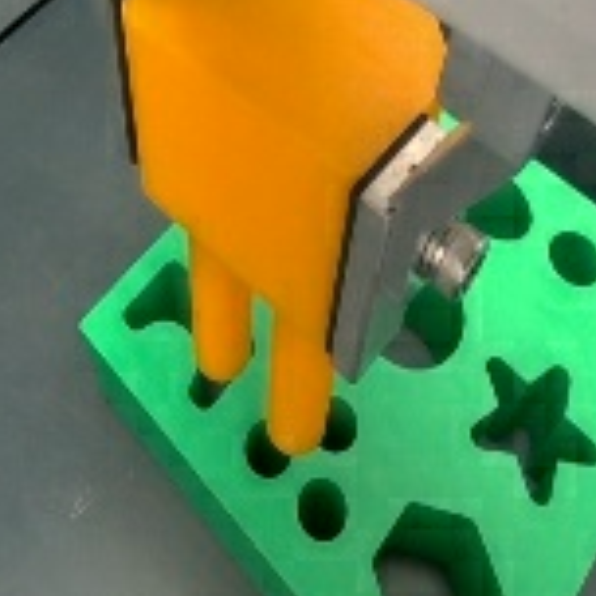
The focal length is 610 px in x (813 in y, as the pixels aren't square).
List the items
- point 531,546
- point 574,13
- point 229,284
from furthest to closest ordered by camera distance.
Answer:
point 531,546 > point 229,284 > point 574,13

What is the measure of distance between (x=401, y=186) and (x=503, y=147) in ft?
0.06

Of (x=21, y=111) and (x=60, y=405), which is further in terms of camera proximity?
(x=21, y=111)

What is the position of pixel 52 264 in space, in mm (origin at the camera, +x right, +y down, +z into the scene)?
(-155, -16, 374)

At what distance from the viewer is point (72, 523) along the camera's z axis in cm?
30.5

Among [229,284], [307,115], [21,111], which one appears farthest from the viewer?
[21,111]

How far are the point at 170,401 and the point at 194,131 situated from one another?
16.5 cm

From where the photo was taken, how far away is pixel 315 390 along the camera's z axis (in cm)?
17.9

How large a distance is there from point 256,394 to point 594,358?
0.16 meters

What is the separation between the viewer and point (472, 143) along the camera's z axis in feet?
0.35

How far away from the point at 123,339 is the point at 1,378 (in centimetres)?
9.6

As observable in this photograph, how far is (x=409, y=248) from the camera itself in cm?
12.1

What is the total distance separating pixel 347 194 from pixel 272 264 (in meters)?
0.03

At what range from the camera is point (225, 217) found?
0.474 ft

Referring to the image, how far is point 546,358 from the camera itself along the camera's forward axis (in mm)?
310

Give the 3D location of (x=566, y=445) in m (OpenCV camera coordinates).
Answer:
(0.126, 0.053, 0.304)

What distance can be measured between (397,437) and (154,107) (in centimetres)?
18.1

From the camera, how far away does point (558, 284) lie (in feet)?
1.08

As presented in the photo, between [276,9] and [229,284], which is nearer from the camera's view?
[276,9]

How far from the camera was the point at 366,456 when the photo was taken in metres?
0.28

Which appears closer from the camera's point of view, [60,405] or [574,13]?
[574,13]

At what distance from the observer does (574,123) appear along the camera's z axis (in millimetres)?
389

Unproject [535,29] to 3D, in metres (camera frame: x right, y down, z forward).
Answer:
(0.026, -0.022, 0.072)
